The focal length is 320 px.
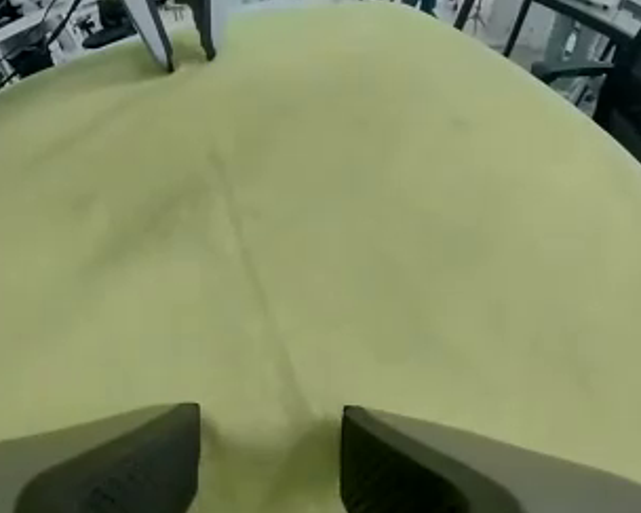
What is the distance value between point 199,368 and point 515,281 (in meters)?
0.156

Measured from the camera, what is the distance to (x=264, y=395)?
0.121 meters

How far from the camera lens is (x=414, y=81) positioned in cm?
26.5

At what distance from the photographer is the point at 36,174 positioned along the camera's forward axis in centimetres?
19.3

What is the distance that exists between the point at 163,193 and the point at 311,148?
0.100 m

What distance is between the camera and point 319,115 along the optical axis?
229 millimetres

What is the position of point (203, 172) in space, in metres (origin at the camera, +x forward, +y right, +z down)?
(0.193, -0.075, -0.055)

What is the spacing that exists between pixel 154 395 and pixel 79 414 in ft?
0.137

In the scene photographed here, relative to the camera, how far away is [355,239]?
0.165m

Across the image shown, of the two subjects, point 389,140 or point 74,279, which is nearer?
point 74,279

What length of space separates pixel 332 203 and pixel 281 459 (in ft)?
0.423

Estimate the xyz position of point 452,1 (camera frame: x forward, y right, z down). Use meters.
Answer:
(3.714, 1.971, -3.559)

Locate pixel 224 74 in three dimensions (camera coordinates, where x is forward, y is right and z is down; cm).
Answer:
(27.0, -8.8, -17.4)

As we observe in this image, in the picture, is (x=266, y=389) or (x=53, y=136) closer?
(x=266, y=389)

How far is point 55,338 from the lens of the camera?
0.126 metres

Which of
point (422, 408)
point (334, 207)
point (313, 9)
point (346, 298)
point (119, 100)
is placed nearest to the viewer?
point (422, 408)

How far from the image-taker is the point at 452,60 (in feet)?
0.969

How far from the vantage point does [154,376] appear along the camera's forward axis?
4.80 inches

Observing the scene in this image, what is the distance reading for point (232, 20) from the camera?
36.5cm

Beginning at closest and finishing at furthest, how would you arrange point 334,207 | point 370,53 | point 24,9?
point 334,207 < point 370,53 < point 24,9

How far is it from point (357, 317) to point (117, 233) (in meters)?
0.143

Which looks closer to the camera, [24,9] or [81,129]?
[81,129]

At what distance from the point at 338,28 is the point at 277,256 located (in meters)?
0.334
